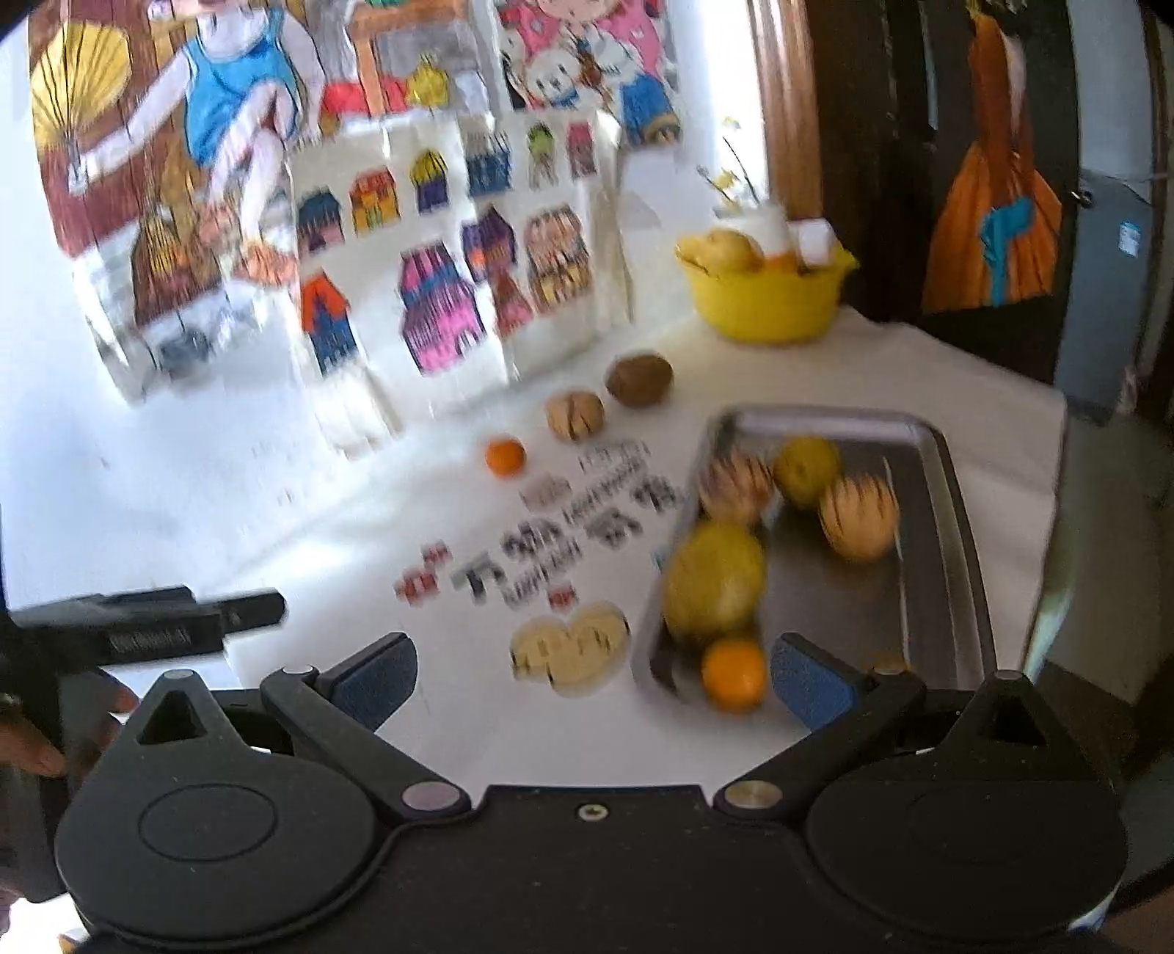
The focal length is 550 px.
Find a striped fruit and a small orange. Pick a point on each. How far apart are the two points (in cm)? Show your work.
Striped fruit: at (574, 415), depth ~ 47.1 cm
Small orange: at (734, 674), depth ~ 25.8 cm
Gap in the image plane ~ 18.3 cm
Depth gap = 47.1 - 25.8 = 21.3 cm
Distance = sqrt(gap in the image plane**2 + depth gap**2) = sqrt(18.3**2 + 21.3**2) = 28.1 cm
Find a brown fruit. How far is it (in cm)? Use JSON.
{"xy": [639, 380], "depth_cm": 49.8}
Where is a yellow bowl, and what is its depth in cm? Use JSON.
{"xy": [764, 301], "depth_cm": 53.3}
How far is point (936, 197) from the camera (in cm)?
70.3
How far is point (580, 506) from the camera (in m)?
0.42
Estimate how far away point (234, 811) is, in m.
0.04
